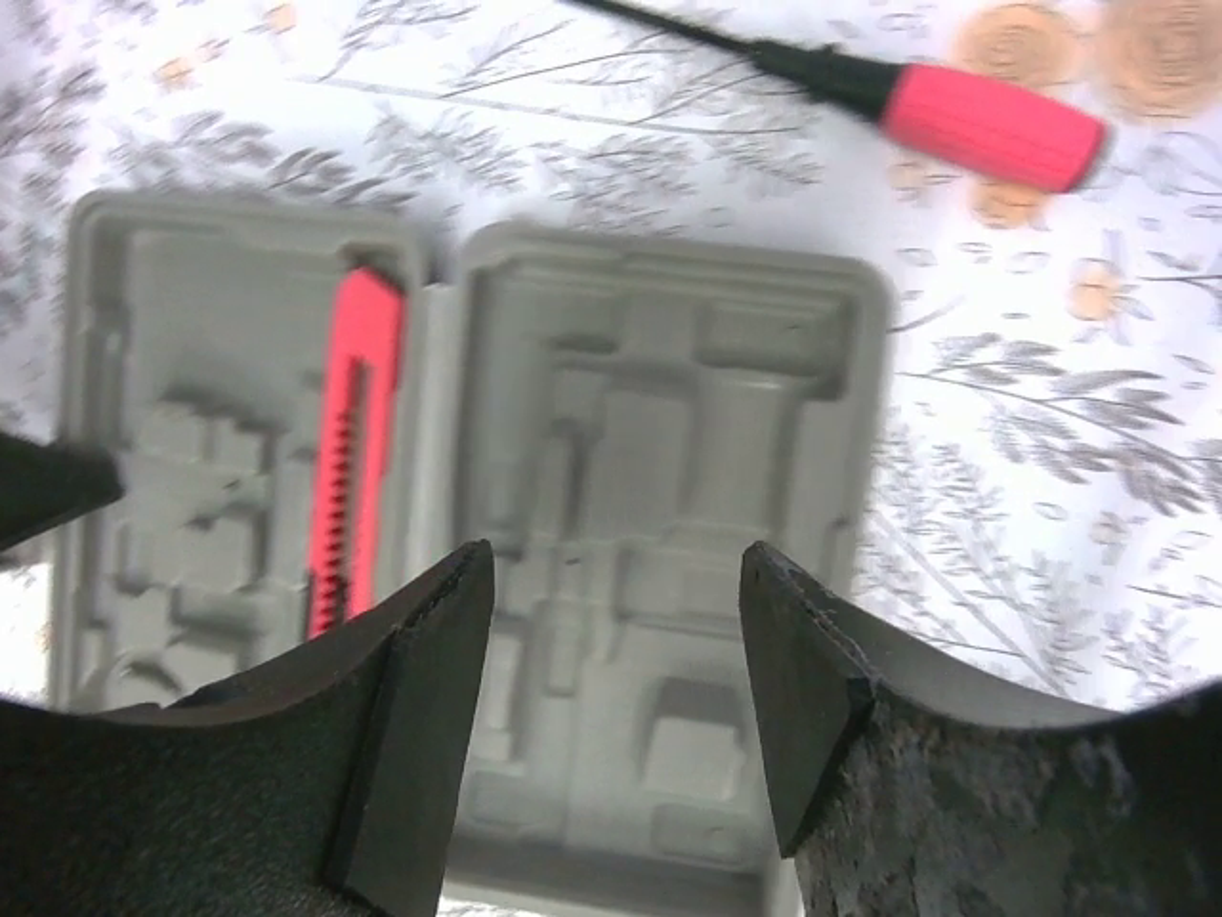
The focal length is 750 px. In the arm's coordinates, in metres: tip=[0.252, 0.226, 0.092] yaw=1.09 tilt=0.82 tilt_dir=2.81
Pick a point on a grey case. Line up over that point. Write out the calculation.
Grey case: at (625, 409)
Where the gripper would land: (653, 514)
Error right in the picture ≈ -0.008 m
Error up in the picture ≈ 0.031 m
Picture right, in the arm's axes = (cos(yaw), sin(yaw)) = (cos(1.09), sin(1.09)) = (0.462, 0.887)
Picture up, in the arm's axes = (-sin(yaw), cos(yaw)) = (-0.887, 0.462)
Move = error right × picture right + error up × picture up = -0.008 × (0.462, 0.887) + 0.031 × (-0.887, 0.462) = (-0.031, 0.007) m
Goal = tip + move = (0.252, 0.226) + (-0.031, 0.007) = (0.221, 0.233) m
Distance to move = √((-0.031)² + 0.007²) = 0.032 m
Lined up already (within 0.02 m)? 0.032 ≥ 0.02, so no
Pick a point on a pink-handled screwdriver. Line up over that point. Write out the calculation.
Pink-handled screwdriver: at (986, 125)
Where the gripper would land: (653, 514)
Error right in the picture ≈ 0.089 m
Error up in the picture ≈ 0.106 m
Picture right, in the arm's axes = (cos(yaw), sin(yaw)) = (cos(1.09), sin(1.09)) = (0.462, 0.887)
Picture up, in the arm's axes = (-sin(yaw), cos(yaw)) = (-0.887, 0.462)
Move = error right × picture right + error up × picture up = 0.089 × (0.462, 0.887) + 0.106 × (-0.887, 0.462) = (-0.053, 0.128) m
Goal = tip + move = (0.252, 0.226) + (-0.053, 0.128) = (0.199, 0.354) m
Distance to move = √((-0.053)² + 0.128²) = 0.139 m
Lined up already (within 0.02 m)? 0.139 ≥ 0.02, so no
